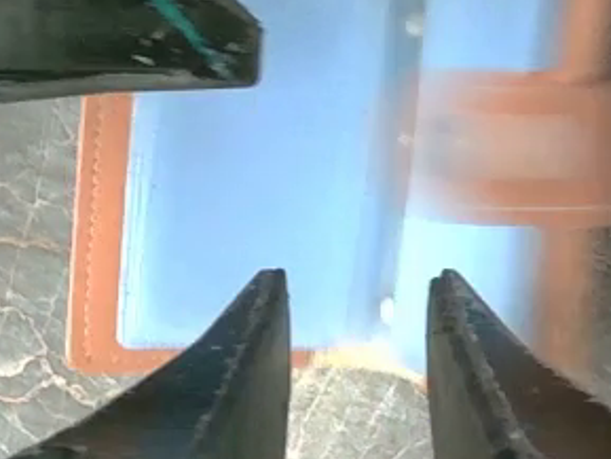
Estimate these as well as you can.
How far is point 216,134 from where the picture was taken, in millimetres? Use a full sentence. Seen from the camera, point 216,134 lies at a depth of 192 mm.
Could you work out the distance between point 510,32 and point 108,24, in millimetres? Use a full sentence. Point 510,32 and point 108,24 are 73 mm apart.
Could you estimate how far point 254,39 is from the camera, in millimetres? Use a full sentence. From the lens, point 254,39 is about 170 mm away.
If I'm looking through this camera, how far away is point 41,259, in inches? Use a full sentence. In camera coordinates, point 41,259 has a depth of 11.1 in.
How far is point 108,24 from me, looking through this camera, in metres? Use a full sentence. Measured from the camera, point 108,24 is 0.161 m away.
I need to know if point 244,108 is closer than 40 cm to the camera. Yes
